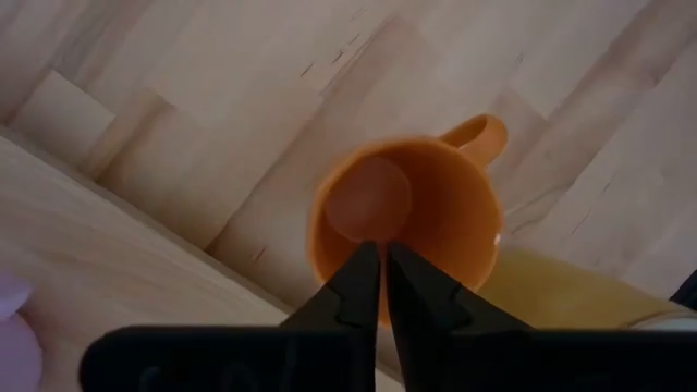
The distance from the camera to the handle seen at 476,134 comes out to 6.9 inches.
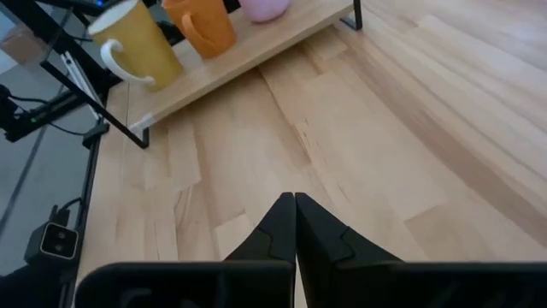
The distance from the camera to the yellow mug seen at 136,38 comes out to 15.7 inches.
